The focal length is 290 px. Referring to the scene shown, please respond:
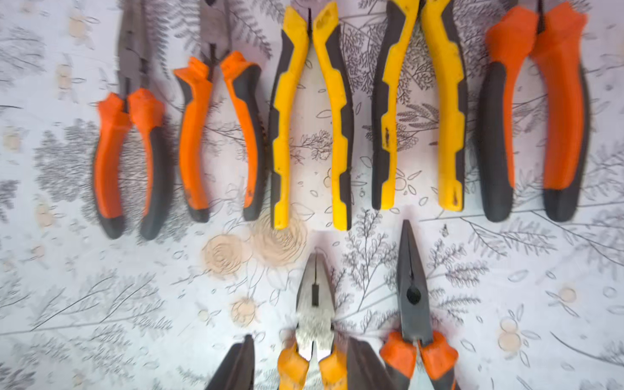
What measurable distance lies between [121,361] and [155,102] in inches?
7.00

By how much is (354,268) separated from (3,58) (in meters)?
0.278

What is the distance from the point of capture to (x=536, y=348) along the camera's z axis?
7.28 inches

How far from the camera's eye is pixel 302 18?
0.523 ft

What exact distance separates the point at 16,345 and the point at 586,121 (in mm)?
402

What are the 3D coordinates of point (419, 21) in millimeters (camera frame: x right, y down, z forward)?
(61, -93, 170)

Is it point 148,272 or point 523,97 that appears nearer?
point 523,97

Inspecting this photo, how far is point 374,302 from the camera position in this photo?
0.621 feet

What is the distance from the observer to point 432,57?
164 mm

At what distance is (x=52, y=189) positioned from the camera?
19.6 centimetres

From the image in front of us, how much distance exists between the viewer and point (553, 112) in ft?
0.535

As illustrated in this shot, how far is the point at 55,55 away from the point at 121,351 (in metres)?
0.200

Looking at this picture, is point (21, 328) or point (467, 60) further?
point (21, 328)

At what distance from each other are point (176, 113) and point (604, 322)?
0.293 meters

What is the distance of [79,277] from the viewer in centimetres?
20.1

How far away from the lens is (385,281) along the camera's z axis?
18.8 cm

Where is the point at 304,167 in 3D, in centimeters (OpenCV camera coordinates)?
(-0.5, -1.6, 18.4)

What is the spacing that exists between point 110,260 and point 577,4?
32.7cm

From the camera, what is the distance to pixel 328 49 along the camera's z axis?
0.514 ft

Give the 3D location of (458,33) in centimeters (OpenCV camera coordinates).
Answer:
(7.7, -8.0, 15.8)

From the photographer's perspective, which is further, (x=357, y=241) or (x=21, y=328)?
(x=21, y=328)
